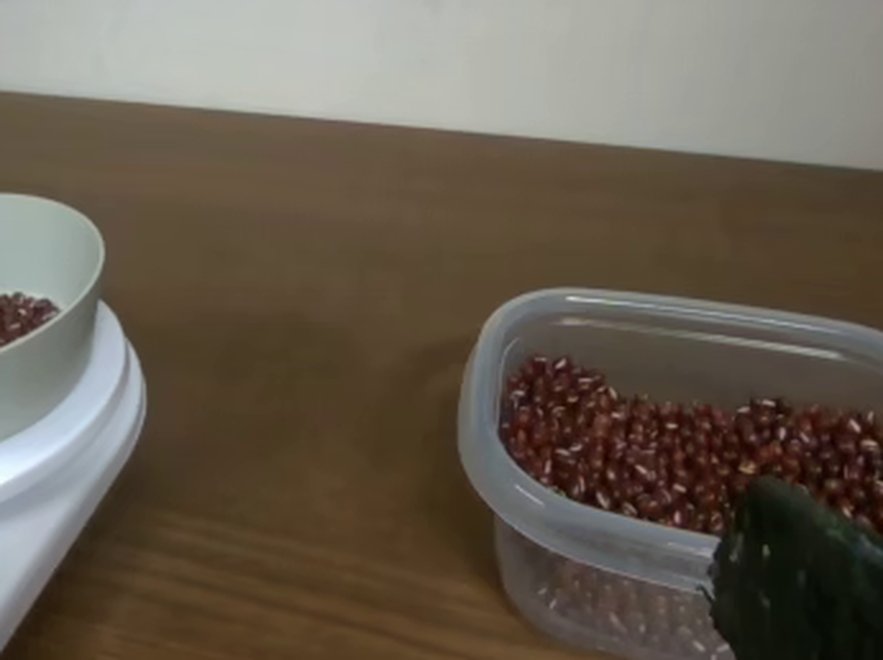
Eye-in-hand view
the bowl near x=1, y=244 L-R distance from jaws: left by 0.14 metres
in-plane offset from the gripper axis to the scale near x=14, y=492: left by 0.11 metres / down by 0.13 metres
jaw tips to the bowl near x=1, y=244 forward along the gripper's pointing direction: 0.24 metres
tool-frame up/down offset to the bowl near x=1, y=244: down by 0.09 metres
